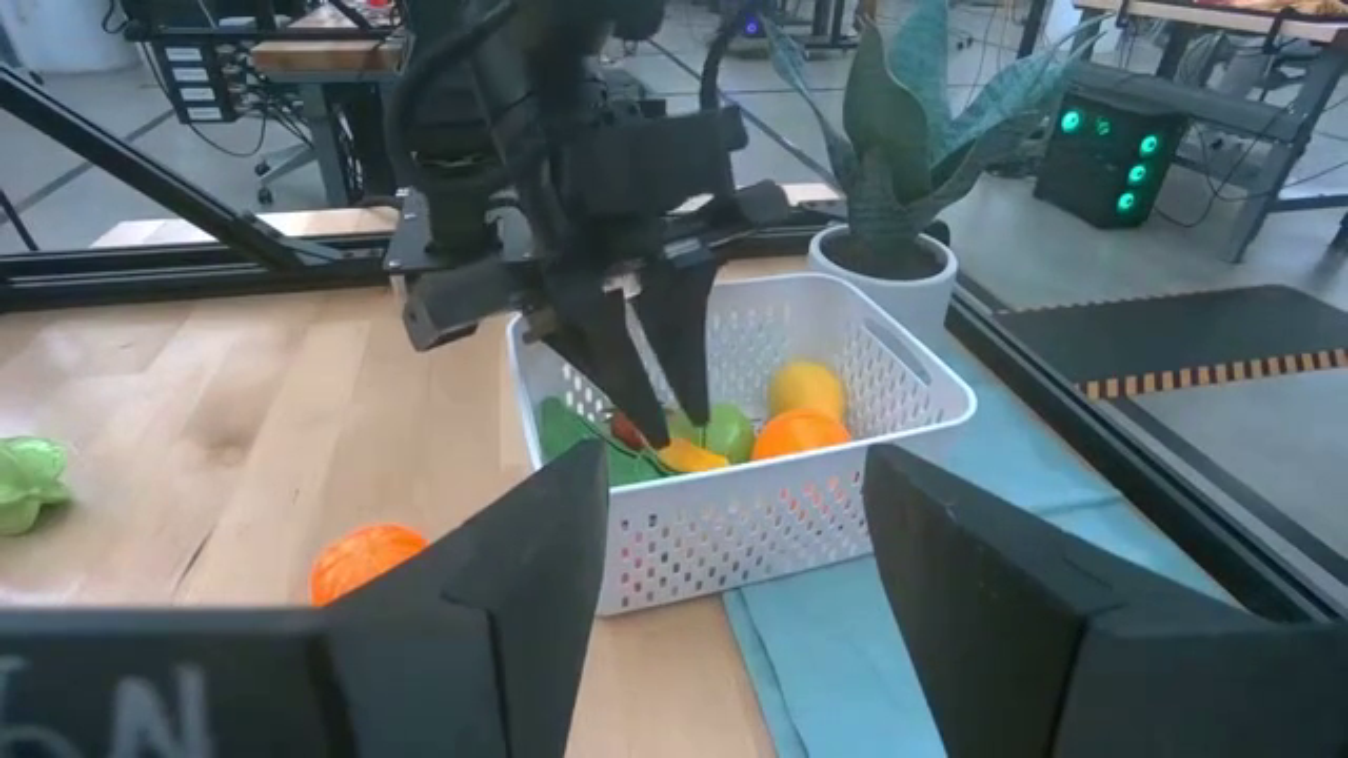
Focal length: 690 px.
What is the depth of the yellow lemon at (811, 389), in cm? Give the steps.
True size ~ 4.1 cm
Opposite edges: (769, 387), (843, 392)
Size in the image = sqrt((843 - 769)**2 + (392 - 387)**2) = 74 px
Depth = focal length * true size / size in the image = 690 * 4.1 / 74 = 38.2 cm
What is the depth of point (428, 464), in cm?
38.9
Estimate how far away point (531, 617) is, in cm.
7.1
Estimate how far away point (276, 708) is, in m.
0.04
